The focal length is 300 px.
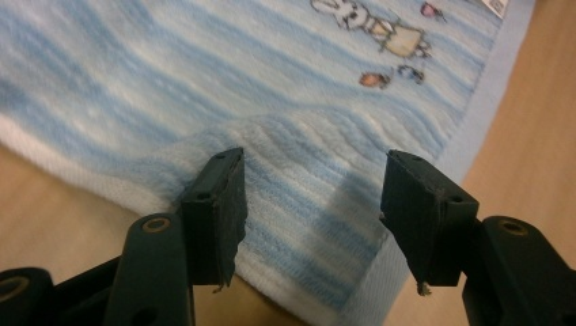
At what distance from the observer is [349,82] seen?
14.5 cm

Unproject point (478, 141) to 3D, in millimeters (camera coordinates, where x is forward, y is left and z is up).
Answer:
(155, -101, 11)

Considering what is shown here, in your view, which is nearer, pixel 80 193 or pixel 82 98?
pixel 80 193

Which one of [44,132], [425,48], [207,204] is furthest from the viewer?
[425,48]

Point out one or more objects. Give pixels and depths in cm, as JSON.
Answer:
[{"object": "towel", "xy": [205, 82], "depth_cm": 15.3}]

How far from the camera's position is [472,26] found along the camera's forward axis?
179mm

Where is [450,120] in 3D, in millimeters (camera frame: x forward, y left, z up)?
(140, -78, 21)

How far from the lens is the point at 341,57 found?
0.151 m

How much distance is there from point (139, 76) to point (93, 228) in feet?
0.259

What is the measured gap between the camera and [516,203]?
148 mm

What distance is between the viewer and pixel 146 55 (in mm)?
153

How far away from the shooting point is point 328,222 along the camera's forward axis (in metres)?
0.111

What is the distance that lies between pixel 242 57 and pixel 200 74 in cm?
2.4

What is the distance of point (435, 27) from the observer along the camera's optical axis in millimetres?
174

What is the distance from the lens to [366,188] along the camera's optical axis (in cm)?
11.6

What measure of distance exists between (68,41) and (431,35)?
192mm
